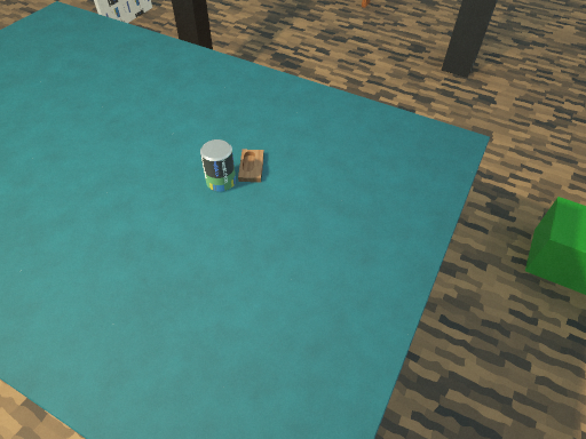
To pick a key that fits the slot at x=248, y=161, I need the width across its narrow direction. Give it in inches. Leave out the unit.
1
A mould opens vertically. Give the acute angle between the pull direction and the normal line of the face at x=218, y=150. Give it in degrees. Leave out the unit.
0
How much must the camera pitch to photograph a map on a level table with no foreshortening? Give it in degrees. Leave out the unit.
39
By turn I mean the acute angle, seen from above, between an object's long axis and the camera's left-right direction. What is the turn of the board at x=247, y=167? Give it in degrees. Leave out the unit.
89
